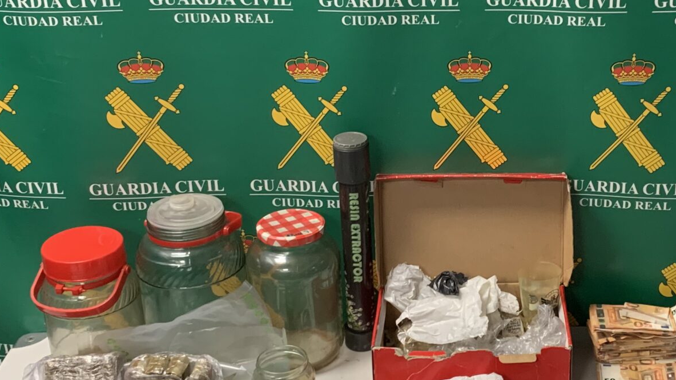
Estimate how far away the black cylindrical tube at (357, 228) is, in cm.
189.9
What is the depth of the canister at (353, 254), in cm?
189.9
